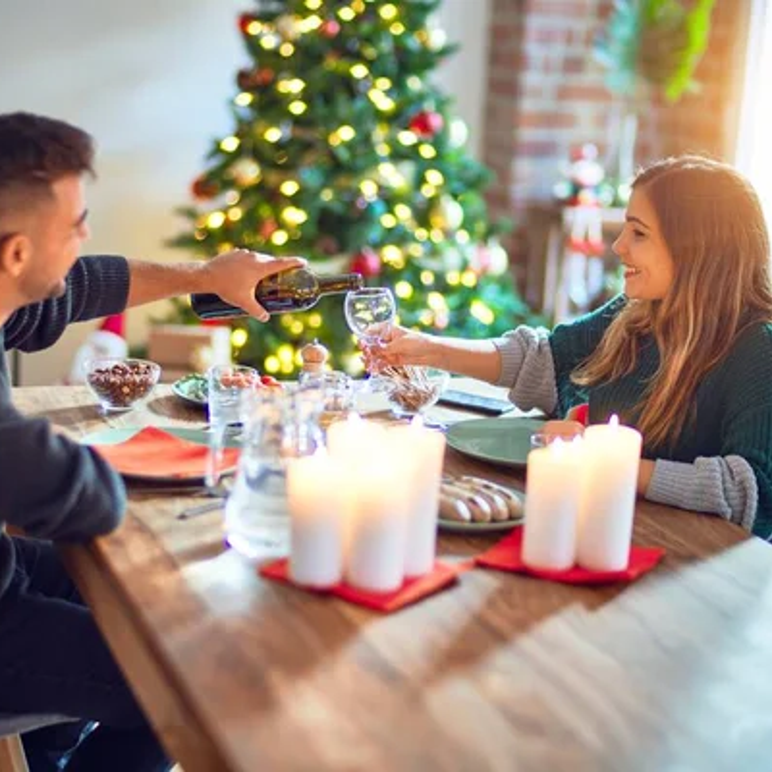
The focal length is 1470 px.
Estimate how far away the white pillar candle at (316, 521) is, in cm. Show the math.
Edges: (318, 452), (317, 589)
True size ≈ 14.7 cm
Size in the image = √((318 - 317)² + (589 - 452)²) = 137 px
Distance from the camera = focal length · true size / size in the image = 1470 · 14.7 / 137 = 157.7 cm
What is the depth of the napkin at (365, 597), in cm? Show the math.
Edges: (260, 566), (473, 567)
True size ≈ 23.3 cm
Size in the image = √((473 - 260)² + (567 - 566)²) = 213 px
Distance from the camera = focal length · true size / size in the image = 1470 · 23.3 / 213 = 160.8 cm
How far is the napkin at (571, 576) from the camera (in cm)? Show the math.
Edges: (474, 562), (664, 552)
True size ≈ 22.2 cm
Size in the image = √((664 - 474)² + (562 - 552)²) = 190 px
Distance from the camera = focal length · true size / size in the image = 1470 · 22.2 / 190 = 171.8 cm
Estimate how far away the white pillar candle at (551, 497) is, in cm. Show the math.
Edges: (556, 439), (547, 571)
True size ≈ 15.1 cm
Size in the image = √((556 - 547)² + (571 - 439)²) = 132 px
Distance from the camera = focal length · true size / size in the image = 1470 · 15.1 / 132 = 168.2 cm
